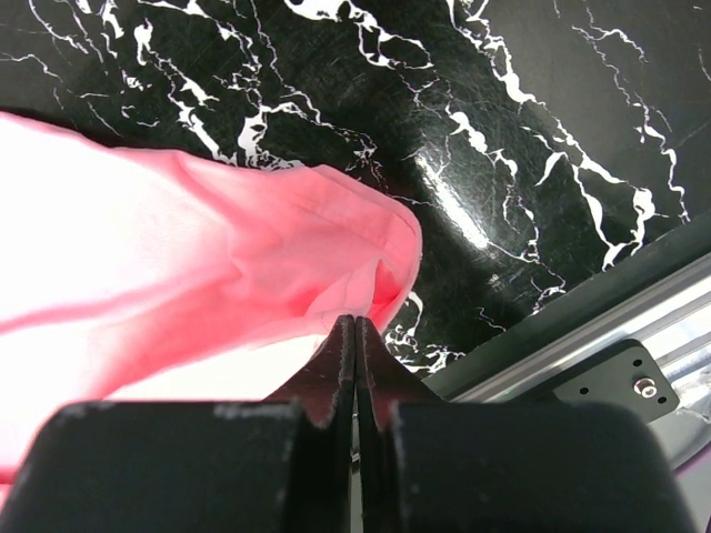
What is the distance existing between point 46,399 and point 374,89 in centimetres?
34.8

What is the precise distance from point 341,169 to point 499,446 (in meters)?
0.248

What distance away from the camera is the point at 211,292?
29.6cm

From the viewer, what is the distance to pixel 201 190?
0.873ft

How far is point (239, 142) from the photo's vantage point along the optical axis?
264 millimetres

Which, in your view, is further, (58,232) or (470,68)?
(58,232)

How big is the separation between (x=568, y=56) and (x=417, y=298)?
6.60 inches

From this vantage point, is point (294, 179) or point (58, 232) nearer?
point (294, 179)

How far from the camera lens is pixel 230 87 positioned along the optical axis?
0.252 metres

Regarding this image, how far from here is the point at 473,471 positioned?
3.1 centimetres

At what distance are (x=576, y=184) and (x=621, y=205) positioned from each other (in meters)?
0.033

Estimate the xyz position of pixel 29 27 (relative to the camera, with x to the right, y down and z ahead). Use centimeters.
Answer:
(-18.8, -13.9, 24.6)

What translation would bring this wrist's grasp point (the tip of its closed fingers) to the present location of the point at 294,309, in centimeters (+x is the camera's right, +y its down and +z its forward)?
(-4.2, 0.6, 14.5)

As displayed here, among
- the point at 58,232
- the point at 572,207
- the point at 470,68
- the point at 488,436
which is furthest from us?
the point at 58,232

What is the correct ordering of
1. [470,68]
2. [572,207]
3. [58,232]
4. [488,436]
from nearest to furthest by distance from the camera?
1. [488,436]
2. [470,68]
3. [572,207]
4. [58,232]

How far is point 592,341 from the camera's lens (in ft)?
0.990

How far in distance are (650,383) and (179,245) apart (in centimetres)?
33.8

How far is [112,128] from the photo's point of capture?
0.265 m

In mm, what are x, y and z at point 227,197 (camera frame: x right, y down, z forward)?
(-82, -46, 268)

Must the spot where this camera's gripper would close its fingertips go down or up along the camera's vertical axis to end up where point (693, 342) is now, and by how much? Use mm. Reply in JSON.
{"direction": "down", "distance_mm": 30}

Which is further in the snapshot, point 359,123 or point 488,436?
point 359,123

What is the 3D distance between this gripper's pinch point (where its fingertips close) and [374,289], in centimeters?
12.6

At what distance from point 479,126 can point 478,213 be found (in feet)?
0.173

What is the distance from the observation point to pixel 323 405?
0.077 m

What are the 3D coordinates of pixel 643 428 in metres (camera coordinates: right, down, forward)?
(0.022, 0.012, 0.034)

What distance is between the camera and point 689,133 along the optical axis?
0.812ft

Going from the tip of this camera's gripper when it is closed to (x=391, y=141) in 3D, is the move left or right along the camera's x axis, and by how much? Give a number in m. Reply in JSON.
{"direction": "right", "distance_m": 0.021}
